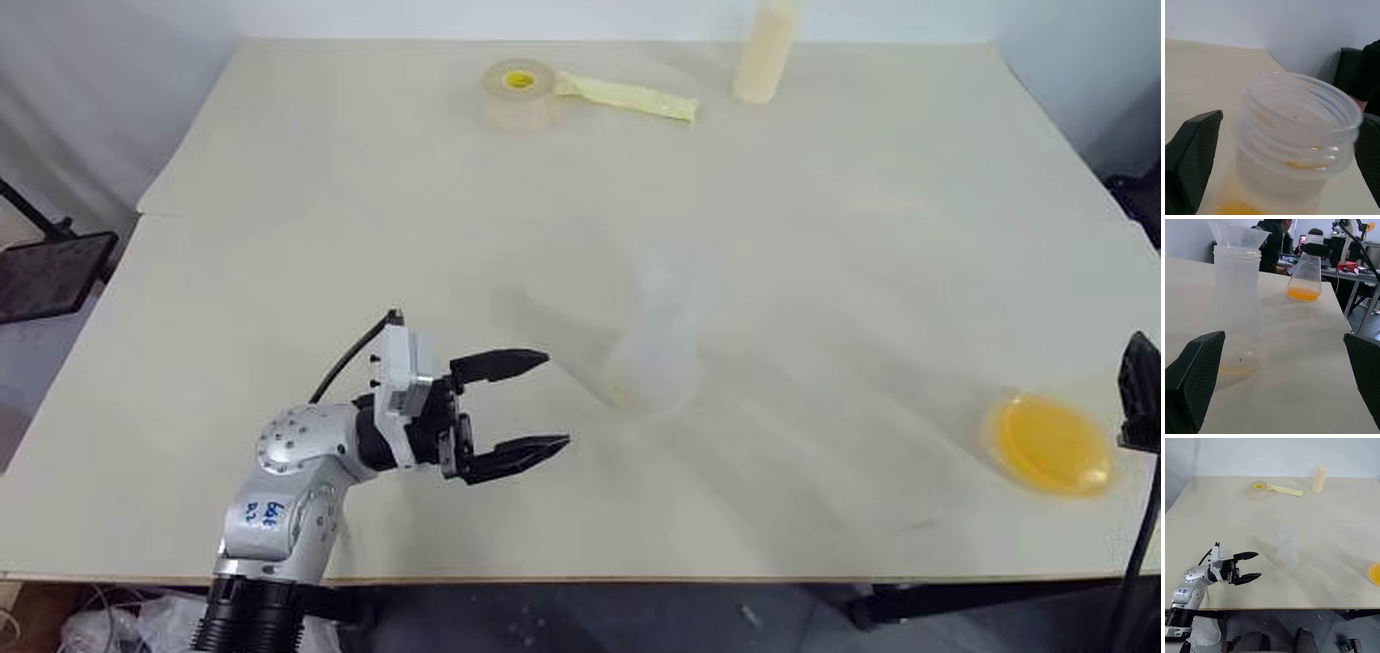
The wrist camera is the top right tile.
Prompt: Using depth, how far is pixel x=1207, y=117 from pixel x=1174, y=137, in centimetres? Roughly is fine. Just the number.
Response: 2

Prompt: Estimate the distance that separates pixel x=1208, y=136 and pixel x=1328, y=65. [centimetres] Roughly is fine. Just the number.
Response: 92

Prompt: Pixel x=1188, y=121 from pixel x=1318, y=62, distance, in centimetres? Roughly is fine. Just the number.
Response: 89

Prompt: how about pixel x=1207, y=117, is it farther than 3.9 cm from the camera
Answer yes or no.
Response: yes

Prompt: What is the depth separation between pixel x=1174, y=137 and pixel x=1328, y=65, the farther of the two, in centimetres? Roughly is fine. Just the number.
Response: 85

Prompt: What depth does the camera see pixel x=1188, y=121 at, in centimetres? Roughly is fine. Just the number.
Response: 8

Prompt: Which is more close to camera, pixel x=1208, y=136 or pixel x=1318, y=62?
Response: pixel x=1208, y=136

